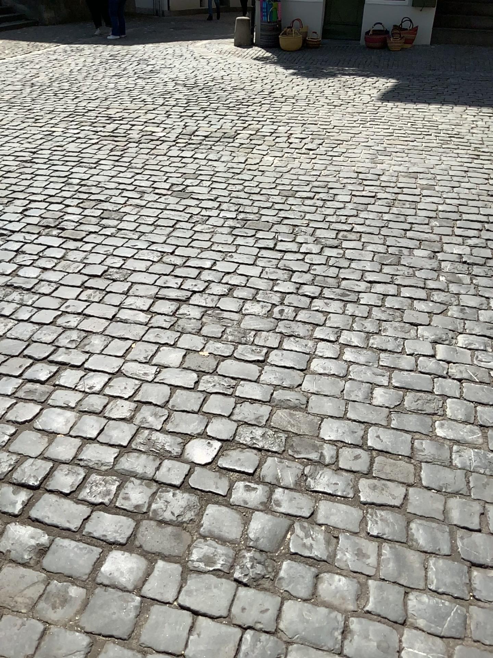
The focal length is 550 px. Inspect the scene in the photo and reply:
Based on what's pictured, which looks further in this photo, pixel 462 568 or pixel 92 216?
pixel 92 216

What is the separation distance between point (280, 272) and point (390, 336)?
2.65 ft

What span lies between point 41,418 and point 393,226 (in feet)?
8.41

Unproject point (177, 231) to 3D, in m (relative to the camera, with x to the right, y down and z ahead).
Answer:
(-0.46, -0.63, 3.59)

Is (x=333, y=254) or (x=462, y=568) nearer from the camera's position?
(x=462, y=568)

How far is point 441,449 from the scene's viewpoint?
2.05 m

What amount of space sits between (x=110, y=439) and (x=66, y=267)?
1470mm

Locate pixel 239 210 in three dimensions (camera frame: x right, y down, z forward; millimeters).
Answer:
(-61, -812, 3816)

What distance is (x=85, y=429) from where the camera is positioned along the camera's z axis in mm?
2119

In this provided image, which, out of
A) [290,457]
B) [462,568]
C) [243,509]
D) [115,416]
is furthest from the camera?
[115,416]

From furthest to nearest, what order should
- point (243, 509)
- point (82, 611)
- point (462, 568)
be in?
1. point (243, 509)
2. point (462, 568)
3. point (82, 611)

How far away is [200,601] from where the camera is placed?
1.57 metres

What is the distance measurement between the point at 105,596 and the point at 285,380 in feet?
3.69

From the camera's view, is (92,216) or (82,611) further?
(92,216)

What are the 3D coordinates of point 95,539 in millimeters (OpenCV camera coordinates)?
(-482, 671, 1726)

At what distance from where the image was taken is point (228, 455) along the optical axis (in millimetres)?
2033

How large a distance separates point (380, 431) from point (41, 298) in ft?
6.19

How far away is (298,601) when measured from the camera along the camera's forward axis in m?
1.58

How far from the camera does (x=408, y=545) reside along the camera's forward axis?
5.65 feet

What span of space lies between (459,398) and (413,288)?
2.92ft

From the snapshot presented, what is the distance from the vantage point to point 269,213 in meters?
3.79

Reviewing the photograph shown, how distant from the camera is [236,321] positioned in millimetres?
2738

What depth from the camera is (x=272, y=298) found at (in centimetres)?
292
